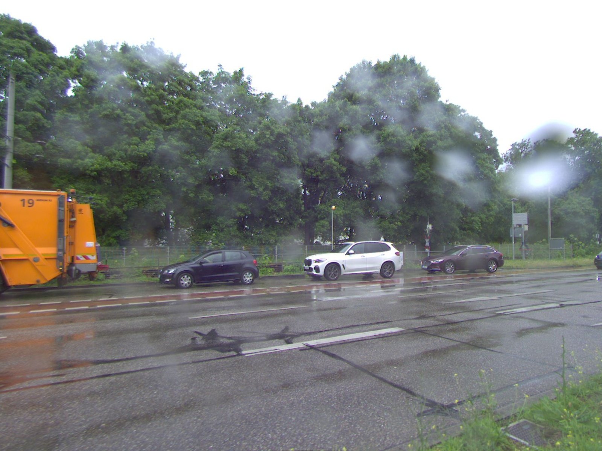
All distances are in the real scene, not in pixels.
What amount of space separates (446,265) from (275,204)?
15.5m

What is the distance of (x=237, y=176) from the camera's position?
3533 centimetres

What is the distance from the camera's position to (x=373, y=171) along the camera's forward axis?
34.3 m

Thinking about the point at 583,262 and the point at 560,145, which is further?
the point at 560,145

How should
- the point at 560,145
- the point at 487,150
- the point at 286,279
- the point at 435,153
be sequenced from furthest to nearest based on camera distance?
1. the point at 560,145
2. the point at 487,150
3. the point at 435,153
4. the point at 286,279

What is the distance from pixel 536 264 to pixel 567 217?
36866mm

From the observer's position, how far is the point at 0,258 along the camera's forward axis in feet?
37.0

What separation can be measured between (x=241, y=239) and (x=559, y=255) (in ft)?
78.1

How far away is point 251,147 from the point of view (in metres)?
30.3

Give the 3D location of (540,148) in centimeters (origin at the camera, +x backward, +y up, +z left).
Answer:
(-6941, 1414, -4554)

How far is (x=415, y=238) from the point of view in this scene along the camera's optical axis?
131 feet

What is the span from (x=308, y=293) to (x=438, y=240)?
92.8 ft

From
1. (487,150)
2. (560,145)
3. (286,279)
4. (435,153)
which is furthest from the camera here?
(560,145)

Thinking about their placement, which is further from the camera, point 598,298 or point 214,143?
point 214,143

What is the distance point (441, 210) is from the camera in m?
37.2

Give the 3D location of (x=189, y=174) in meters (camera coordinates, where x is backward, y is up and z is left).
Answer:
(-27.86, 3.68, 8.35)

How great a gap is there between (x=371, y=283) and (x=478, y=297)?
26.8 feet

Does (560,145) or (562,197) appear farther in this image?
(560,145)

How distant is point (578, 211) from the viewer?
2129 inches

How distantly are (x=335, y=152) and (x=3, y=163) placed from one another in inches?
978

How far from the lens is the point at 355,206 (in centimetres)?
3498

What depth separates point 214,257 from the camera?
14.9 metres

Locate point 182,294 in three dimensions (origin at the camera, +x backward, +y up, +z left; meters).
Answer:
(-13.92, -2.49, 4.42)
